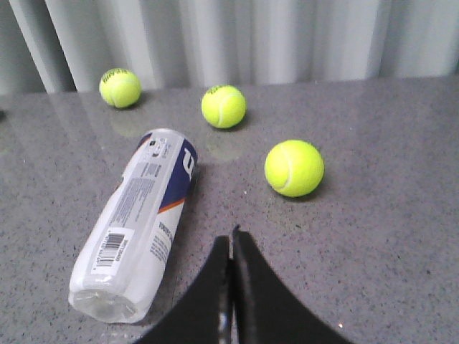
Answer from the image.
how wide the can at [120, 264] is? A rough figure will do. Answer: ~7 cm.
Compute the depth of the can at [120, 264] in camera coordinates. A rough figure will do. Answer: ~28 cm.
